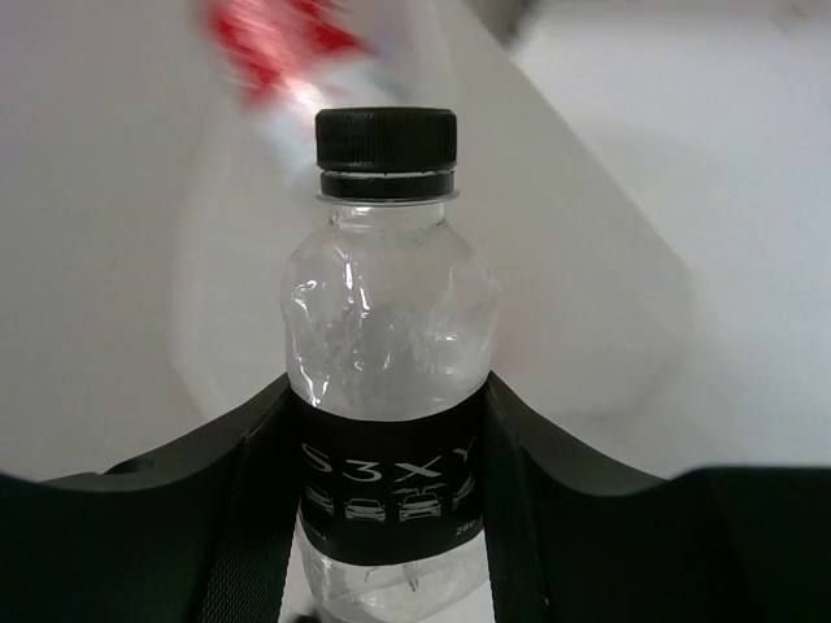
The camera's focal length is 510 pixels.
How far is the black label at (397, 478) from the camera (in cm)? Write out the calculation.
Actual size ≈ 4.0 cm
Edge pixels: (306, 482), (474, 476)
Size in the image = √((474 − 306)² + (482 − 476)²) = 168 px
Depth = focal length × actual size / size in the image = 510 × 4.0 / 168 = 12.1 cm
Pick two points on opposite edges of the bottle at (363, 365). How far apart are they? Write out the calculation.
Actual size ≈ 4.8 cm
Edge pixels: (287, 365), (490, 365)
Size in the image = 490 − 287 = 203 px
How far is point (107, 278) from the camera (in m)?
0.52
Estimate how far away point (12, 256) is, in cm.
46.2
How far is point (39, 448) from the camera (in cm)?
57.4
